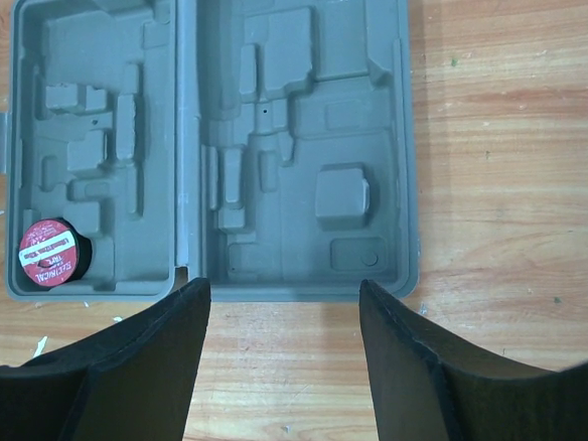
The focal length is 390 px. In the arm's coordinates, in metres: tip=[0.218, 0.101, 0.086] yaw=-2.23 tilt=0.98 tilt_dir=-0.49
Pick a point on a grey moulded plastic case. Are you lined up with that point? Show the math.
Grey moulded plastic case: at (226, 140)
Going straight down, the gripper lands at: (310, 286)
Offset right in the picture ≈ -0.052 m
Offset up in the picture ≈ 0.083 m
Picture right, in the arm's axes = (cos(yaw), sin(yaw)) = (cos(-2.23), sin(-2.23)) = (-0.612, -0.790)
Picture up, in the arm's axes = (-sin(yaw), cos(yaw)) = (0.790, -0.612)
Move = offset right × picture right + offset up × picture up = -0.052 × (-0.612, -0.790) + 0.083 × (0.790, -0.612) = (0.097, -0.010) m
Goal = tip + move = (0.218, 0.101) + (0.097, -0.010) = (0.315, 0.091) m
Distance to move = √(0.097² + (-0.010)²) = 0.098 m
Lined up (within 0.02 m)? 0.098 ≥ 0.02, so no
